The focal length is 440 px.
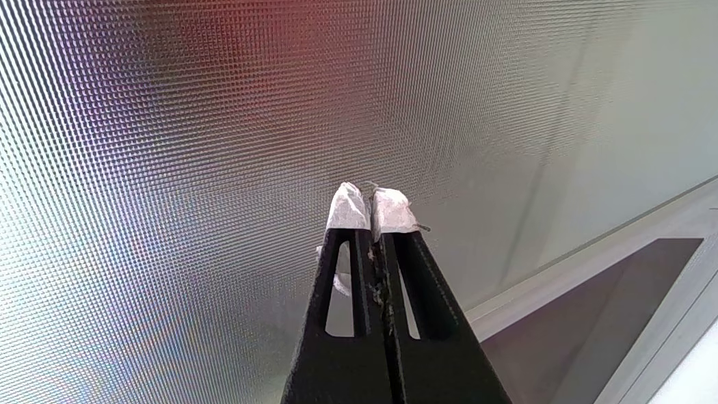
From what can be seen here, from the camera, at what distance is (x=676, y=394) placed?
55.1 cm

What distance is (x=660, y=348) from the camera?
1.746 ft

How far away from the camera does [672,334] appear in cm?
51.6

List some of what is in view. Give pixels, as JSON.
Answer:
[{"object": "finely ribbed glass panel", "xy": [96, 176]}]

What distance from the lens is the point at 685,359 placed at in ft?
1.762

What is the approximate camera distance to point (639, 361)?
55.2 centimetres
